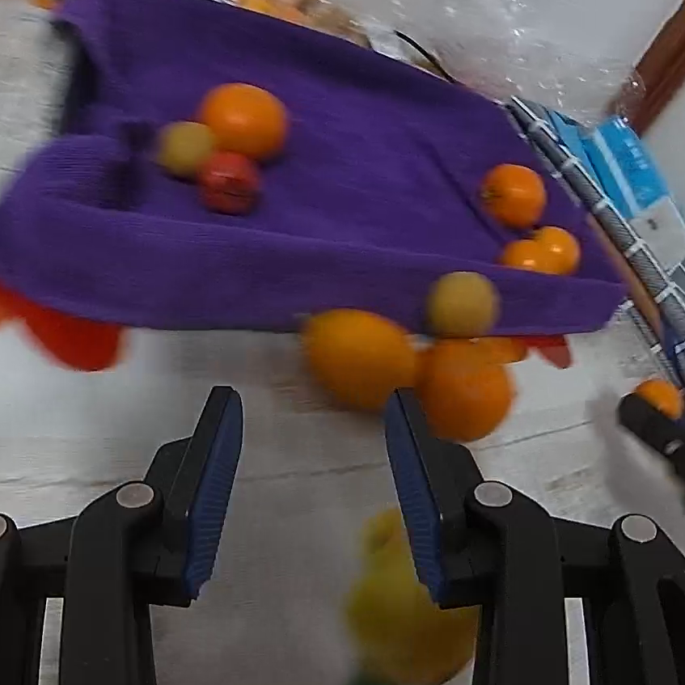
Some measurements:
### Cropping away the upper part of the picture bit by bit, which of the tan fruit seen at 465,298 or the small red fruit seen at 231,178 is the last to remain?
the tan fruit

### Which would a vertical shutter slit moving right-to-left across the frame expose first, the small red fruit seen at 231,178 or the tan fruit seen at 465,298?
the tan fruit

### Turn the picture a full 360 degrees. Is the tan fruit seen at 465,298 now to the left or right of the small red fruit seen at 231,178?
right

